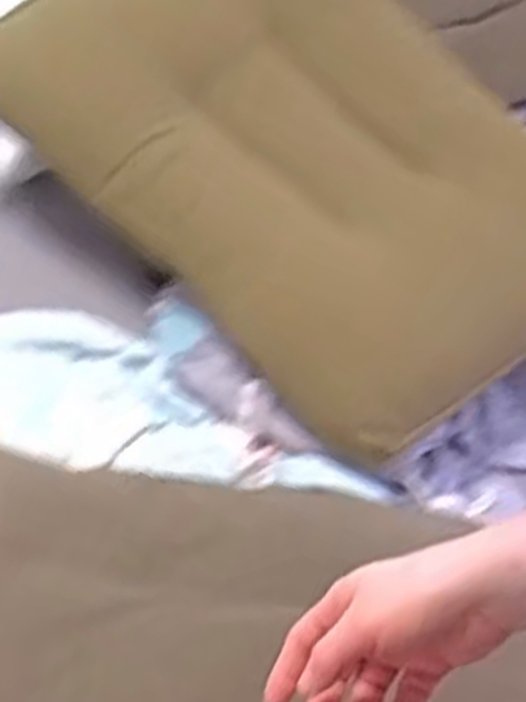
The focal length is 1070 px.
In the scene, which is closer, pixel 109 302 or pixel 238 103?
pixel 238 103

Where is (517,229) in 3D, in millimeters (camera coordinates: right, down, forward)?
(265, -126, 1131)

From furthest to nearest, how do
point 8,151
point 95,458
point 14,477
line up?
point 8,151 → point 95,458 → point 14,477

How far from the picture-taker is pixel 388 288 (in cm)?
111.1

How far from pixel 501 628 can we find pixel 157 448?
627mm

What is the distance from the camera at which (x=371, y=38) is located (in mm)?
1170

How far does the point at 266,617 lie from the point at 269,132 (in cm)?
50.2

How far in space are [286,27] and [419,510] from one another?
1.707 feet

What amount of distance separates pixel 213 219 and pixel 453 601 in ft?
2.128

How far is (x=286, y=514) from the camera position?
3.198 feet

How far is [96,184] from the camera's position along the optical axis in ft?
3.605

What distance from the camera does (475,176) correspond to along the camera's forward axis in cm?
113.7

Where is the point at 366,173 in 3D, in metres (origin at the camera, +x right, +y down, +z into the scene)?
(0.107, -0.181, 1.119)

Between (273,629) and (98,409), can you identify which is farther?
(98,409)

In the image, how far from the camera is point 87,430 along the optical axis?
1163 mm

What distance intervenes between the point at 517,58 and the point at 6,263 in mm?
694

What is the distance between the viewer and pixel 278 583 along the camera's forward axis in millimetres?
910

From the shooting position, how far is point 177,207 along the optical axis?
1097 mm

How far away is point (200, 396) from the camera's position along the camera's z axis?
44.44 inches

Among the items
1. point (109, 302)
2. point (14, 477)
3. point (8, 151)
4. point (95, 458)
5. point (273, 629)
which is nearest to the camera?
point (273, 629)

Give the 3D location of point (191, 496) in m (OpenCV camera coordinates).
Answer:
(-0.067, 0.137, 1.002)

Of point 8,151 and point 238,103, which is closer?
point 238,103

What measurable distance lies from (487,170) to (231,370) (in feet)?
1.114
